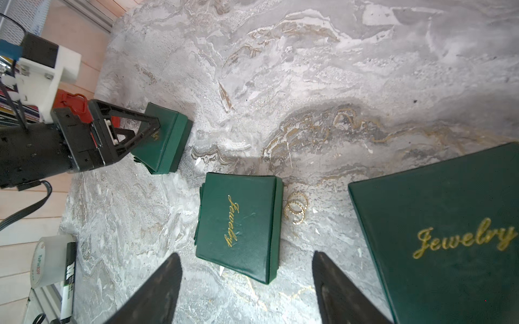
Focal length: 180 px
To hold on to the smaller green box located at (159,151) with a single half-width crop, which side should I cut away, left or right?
Right.
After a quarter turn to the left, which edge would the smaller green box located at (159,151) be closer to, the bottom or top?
Bottom.
